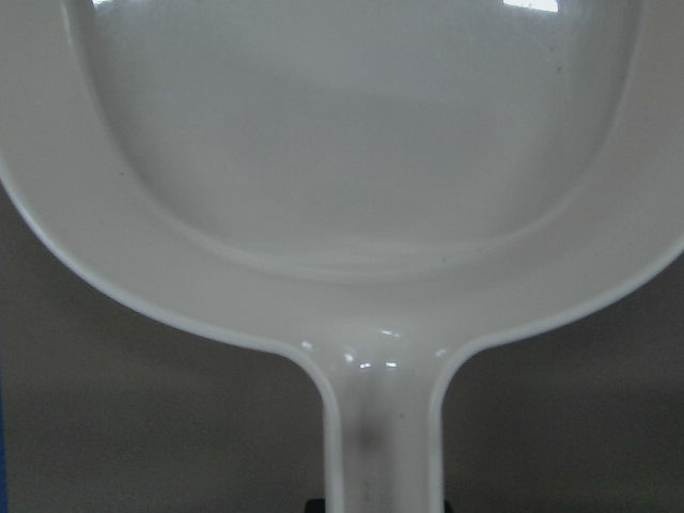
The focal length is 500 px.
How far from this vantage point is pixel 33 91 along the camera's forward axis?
146 millimetres

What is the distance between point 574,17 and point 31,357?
0.238 m

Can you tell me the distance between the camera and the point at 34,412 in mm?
193

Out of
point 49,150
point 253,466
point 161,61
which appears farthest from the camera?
point 253,466

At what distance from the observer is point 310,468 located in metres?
0.202

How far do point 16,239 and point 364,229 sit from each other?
129mm

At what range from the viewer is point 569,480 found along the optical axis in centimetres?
21.0

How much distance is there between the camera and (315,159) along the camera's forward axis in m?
0.180

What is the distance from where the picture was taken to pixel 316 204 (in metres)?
0.182

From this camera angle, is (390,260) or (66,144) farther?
(390,260)

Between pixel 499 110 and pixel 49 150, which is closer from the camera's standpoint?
pixel 49 150

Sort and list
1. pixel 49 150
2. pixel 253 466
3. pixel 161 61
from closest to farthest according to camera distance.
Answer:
pixel 49 150
pixel 161 61
pixel 253 466

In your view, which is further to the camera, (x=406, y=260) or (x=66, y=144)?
(x=406, y=260)

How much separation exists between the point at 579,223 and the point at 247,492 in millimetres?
163

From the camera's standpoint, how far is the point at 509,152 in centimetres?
18.2

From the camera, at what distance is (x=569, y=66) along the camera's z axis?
7.07 inches

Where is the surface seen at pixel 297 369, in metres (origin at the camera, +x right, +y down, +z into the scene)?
(-0.018, 0.043, 0.196)

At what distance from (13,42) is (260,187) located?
0.085 meters

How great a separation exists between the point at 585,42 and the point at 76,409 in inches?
9.29

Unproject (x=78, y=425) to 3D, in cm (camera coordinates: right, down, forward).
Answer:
(-10.4, 6.5, 19.5)

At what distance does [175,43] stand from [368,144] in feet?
0.251

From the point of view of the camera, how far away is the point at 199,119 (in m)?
0.178

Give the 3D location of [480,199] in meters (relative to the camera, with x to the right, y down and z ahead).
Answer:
(0.051, -0.022, 0.183)
